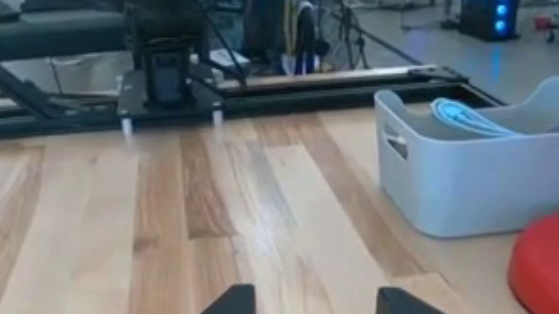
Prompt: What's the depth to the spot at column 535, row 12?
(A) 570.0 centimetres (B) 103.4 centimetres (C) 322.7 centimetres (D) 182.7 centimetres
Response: (A)

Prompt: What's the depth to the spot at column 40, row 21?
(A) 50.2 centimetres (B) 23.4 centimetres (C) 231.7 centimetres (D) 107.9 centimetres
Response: (D)

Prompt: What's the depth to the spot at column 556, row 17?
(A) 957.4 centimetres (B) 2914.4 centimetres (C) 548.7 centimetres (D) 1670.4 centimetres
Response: (C)

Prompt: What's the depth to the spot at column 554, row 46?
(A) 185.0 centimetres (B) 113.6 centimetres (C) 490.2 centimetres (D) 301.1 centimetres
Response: (C)

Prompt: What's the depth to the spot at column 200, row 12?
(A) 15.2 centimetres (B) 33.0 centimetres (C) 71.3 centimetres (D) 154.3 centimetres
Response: (C)

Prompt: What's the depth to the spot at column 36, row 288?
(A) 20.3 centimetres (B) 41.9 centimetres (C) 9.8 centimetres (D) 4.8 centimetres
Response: (B)

